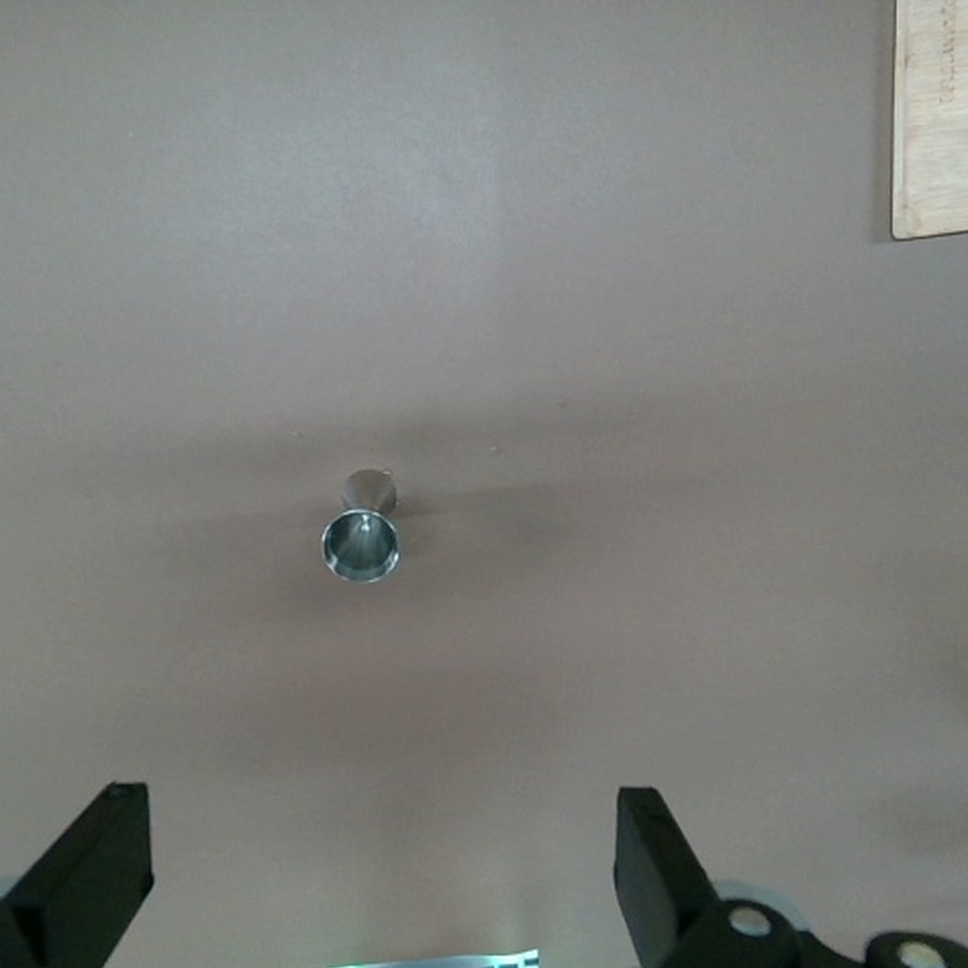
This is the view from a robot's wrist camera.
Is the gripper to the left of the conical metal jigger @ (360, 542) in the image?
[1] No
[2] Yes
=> 1
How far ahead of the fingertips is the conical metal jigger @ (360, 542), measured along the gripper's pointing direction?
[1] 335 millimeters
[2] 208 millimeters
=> 1
